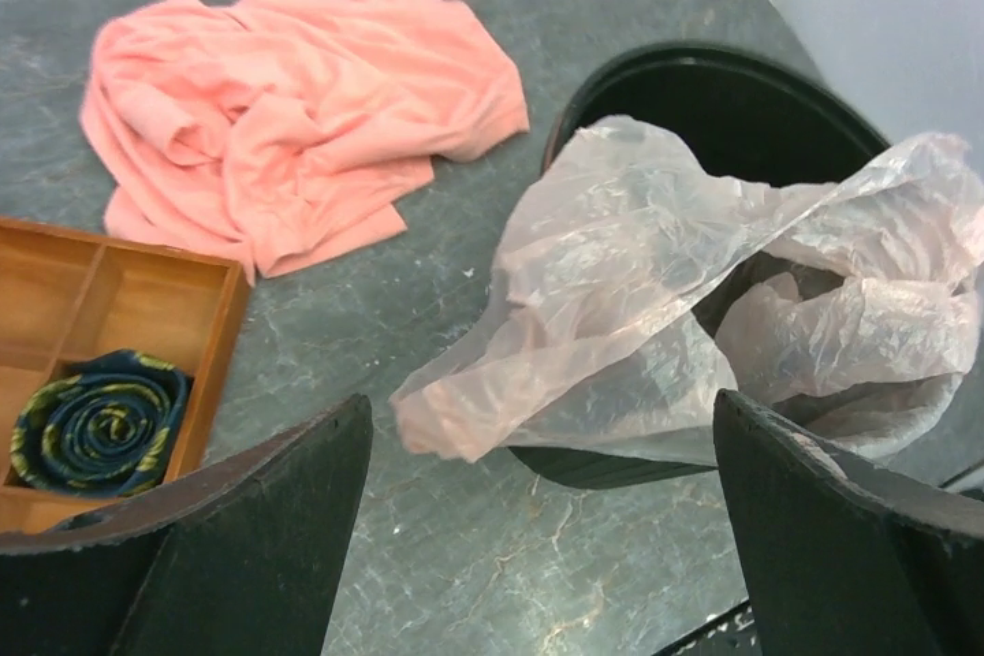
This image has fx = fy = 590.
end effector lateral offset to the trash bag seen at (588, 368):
Right by 2 cm
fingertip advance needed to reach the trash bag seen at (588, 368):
5 cm
